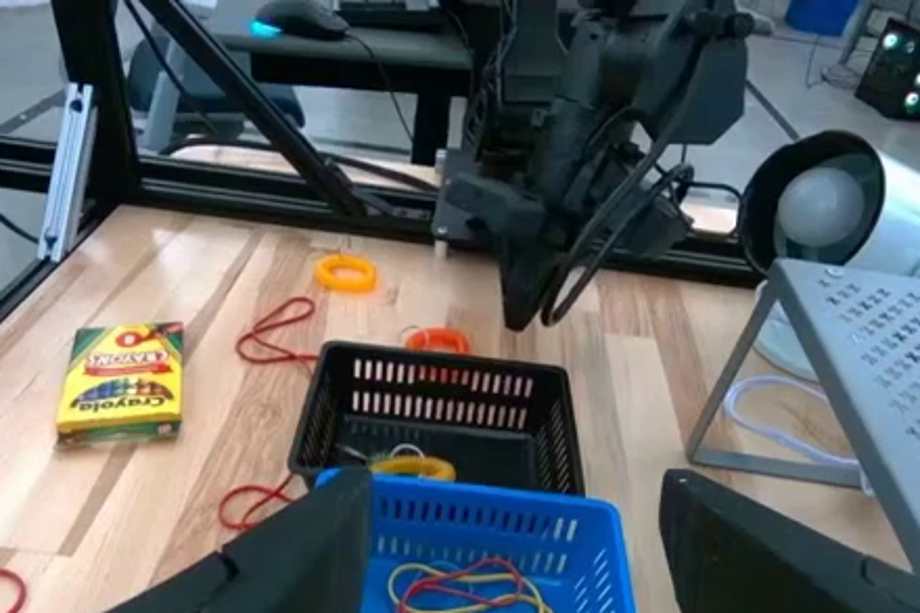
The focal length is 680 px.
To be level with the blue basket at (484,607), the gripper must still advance 18.9 cm.
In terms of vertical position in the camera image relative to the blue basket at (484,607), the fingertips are further up.
